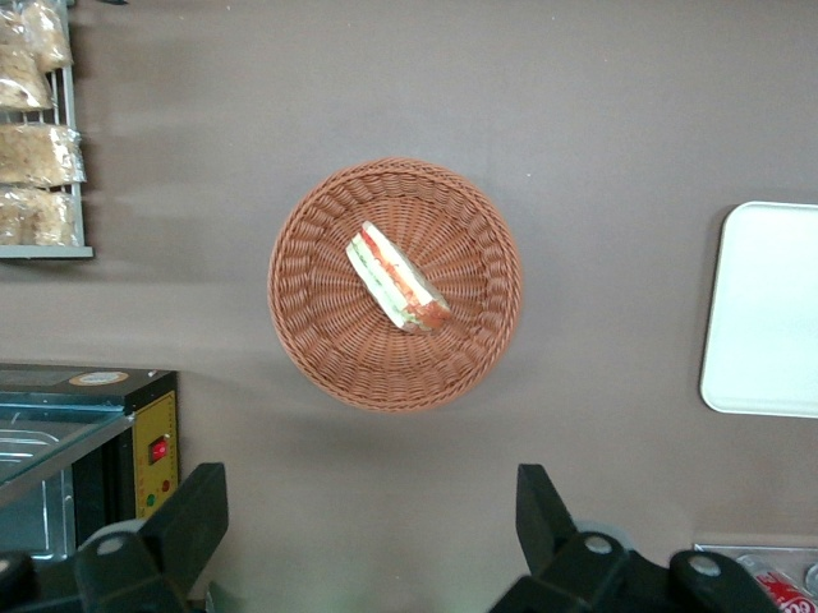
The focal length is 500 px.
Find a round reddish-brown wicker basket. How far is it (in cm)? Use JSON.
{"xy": [311, 345], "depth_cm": 60.3}
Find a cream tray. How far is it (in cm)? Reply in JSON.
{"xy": [767, 307], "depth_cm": 61.8}
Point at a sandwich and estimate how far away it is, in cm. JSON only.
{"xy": [398, 279], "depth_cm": 52.0}
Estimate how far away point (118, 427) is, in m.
0.509
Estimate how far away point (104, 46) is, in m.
0.594
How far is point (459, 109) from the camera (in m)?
0.596
